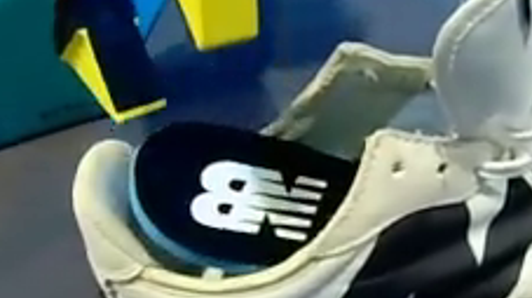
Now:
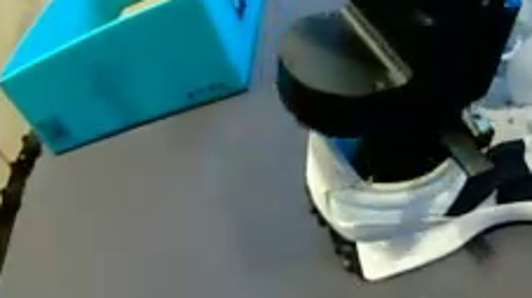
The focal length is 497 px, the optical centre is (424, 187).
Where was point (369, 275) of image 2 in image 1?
out of view
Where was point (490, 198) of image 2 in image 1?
out of view
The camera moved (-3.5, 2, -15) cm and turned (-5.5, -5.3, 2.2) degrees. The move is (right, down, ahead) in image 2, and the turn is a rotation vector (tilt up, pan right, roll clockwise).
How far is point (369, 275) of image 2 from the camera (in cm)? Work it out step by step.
Same point in image 1: out of view, so can't triangulate
Depth by eye ≈ 35.8 cm
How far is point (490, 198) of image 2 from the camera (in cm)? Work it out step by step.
Same point in image 1: out of view, so can't triangulate
Depth by eye ≈ 33.7 cm
